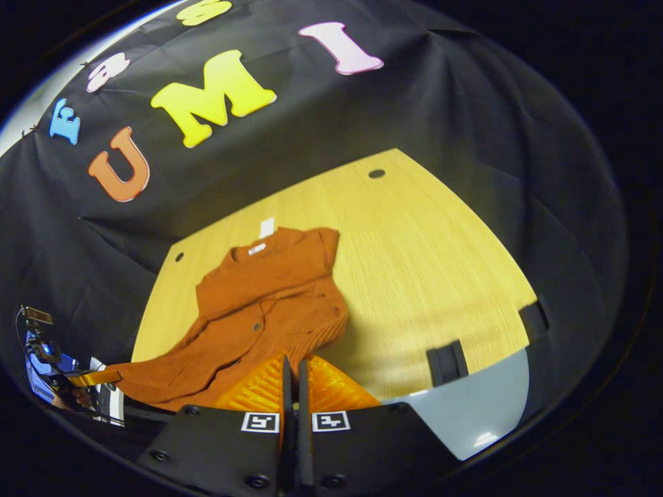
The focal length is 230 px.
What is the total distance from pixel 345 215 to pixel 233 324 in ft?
1.33

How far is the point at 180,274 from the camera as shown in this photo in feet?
2.16

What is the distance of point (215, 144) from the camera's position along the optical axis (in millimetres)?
582

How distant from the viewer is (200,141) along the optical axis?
21.99 inches

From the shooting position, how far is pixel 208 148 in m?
0.58

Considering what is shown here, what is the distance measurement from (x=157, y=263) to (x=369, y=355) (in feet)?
3.29

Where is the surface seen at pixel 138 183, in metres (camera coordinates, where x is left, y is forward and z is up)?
(0.722, 0.573, 0.298)

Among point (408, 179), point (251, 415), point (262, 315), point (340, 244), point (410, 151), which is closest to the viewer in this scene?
point (251, 415)

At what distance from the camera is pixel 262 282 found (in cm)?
47.3

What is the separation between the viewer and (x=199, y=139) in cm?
55.1

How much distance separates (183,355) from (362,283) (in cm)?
43.6

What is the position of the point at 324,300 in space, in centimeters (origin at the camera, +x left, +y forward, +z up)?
(1.0, 39.1, -10.7)

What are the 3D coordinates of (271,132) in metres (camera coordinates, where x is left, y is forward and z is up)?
(0.175, 0.608, 0.428)

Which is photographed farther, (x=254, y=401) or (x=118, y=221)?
(x=118, y=221)

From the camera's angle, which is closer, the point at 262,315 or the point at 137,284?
the point at 262,315

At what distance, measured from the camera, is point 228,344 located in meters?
0.37

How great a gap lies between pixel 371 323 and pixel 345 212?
34.5cm

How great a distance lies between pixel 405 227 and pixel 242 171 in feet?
1.87

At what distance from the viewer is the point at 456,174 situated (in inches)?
33.29

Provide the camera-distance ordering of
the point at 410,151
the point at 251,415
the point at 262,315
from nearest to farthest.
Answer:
the point at 251,415 < the point at 262,315 < the point at 410,151

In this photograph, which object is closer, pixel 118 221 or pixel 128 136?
pixel 128 136

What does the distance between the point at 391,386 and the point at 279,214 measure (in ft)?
2.01

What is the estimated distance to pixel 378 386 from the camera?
268mm
